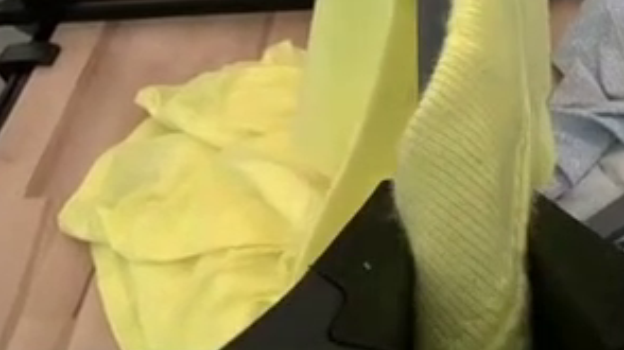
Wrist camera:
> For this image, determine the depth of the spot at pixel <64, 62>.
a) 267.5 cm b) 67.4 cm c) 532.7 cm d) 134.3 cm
b)
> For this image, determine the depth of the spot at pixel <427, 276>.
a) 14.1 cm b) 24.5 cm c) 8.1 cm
c)
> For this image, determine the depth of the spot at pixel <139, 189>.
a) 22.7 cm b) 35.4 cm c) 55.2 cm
c)
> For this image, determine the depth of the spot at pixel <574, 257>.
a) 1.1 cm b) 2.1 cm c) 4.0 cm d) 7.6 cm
d)
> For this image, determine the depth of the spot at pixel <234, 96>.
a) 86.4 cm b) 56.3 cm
b)
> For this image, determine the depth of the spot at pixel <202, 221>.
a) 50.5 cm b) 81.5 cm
a)
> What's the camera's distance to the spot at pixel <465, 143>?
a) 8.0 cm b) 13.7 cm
a)
